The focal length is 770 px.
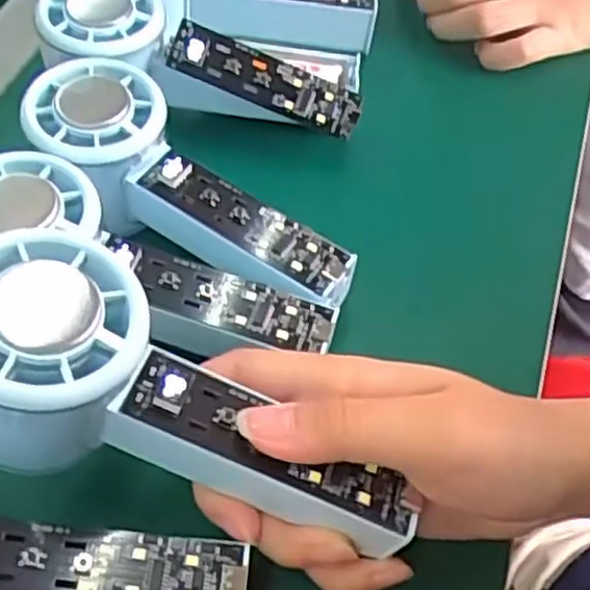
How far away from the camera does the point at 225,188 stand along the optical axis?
1.044 ft

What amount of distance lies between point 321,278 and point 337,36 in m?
0.173

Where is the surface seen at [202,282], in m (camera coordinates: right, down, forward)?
(-0.035, -0.005, 0.292)

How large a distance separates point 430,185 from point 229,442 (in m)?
0.291

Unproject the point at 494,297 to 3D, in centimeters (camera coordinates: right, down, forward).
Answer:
(13.8, 0.1, 52.9)

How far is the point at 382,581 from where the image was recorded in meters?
0.240

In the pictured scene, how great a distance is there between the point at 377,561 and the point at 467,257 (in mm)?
306

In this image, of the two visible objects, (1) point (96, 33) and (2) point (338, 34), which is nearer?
(1) point (96, 33)

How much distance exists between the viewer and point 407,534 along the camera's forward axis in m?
0.229

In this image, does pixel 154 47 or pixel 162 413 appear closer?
pixel 162 413

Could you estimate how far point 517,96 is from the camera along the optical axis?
42.7cm

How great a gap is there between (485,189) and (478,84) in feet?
0.249

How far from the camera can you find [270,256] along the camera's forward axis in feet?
0.997

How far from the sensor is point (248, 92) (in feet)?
1.177

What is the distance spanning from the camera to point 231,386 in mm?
238

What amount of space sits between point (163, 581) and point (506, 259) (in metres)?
0.353

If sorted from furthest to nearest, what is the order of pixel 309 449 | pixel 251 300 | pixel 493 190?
pixel 493 190 → pixel 251 300 → pixel 309 449

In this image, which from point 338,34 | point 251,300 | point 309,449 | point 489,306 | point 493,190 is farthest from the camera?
point 489,306

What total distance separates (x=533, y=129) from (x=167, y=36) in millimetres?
213

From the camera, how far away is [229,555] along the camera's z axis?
9.42 inches

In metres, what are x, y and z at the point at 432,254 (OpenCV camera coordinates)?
(0.092, -0.027, 0.513)

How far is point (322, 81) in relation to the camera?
0.359m

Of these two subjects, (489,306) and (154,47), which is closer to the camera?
(154,47)
